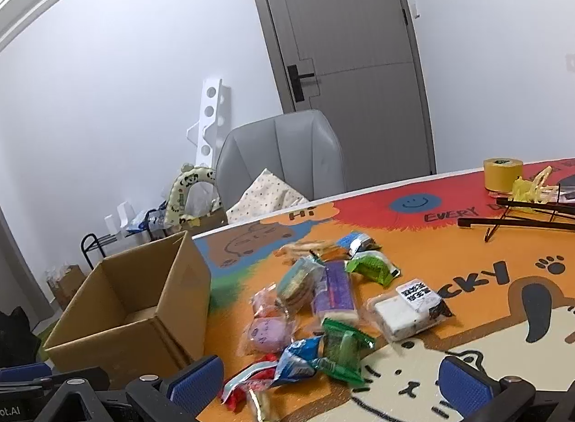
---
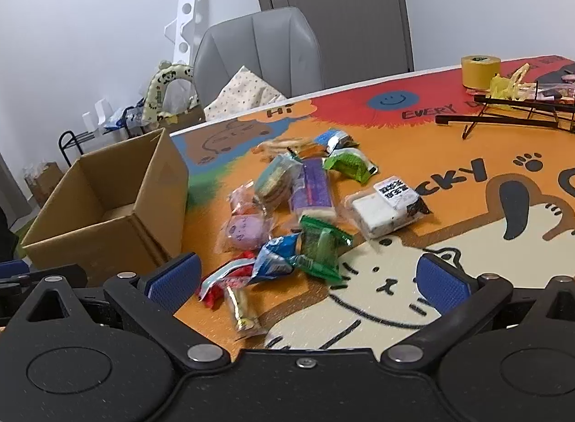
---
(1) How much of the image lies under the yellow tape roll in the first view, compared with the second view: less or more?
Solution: less
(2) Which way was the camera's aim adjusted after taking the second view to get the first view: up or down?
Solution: up
